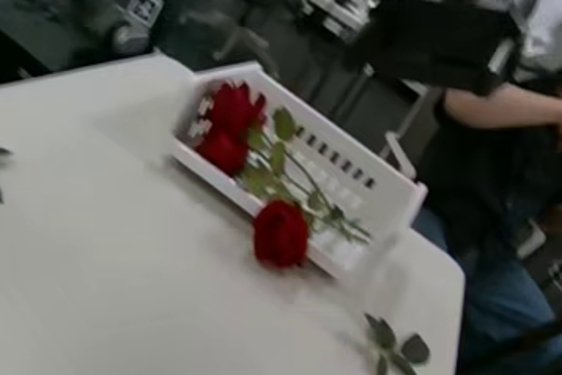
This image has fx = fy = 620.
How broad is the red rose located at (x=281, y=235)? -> ~2.7in
